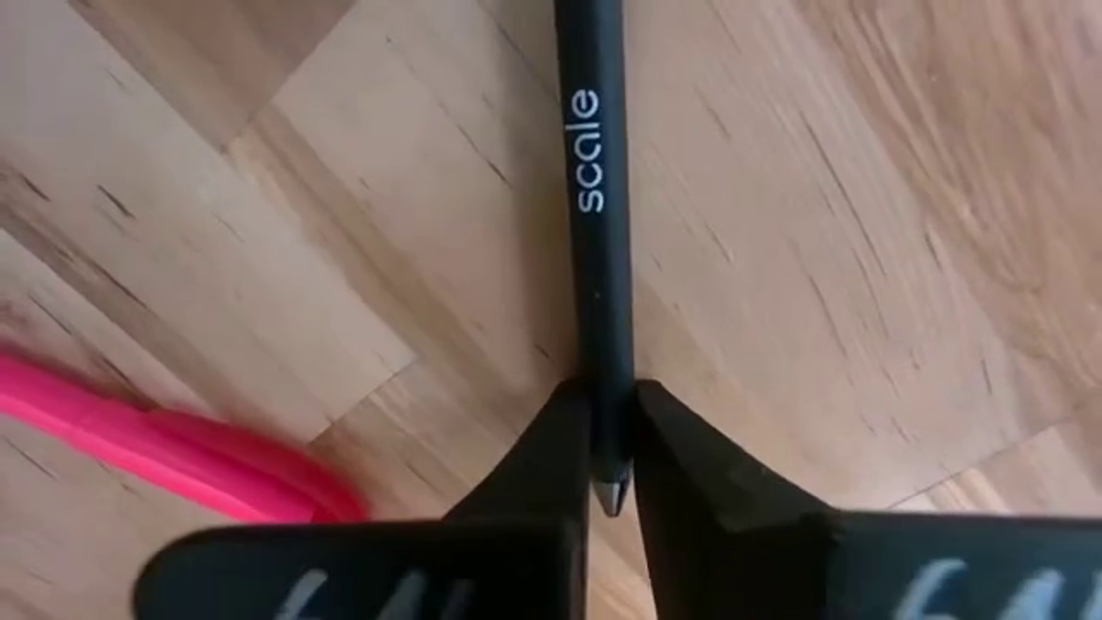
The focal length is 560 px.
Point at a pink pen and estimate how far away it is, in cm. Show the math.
Location: (216, 464)
Edge pixels: (166, 488), (190, 416)
Apparent size = sqrt((190 - 166)^2 + (488 - 416)^2) = 76 px
Real size: about 1.5 cm
Depth = focal length * real size / apparent size = 560 * 1.5 / 76 = 11.1 cm
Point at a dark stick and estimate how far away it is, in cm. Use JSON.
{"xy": [591, 92], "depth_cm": 8.3}
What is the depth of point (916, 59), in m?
0.08
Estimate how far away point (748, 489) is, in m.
0.07
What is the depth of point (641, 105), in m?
0.09
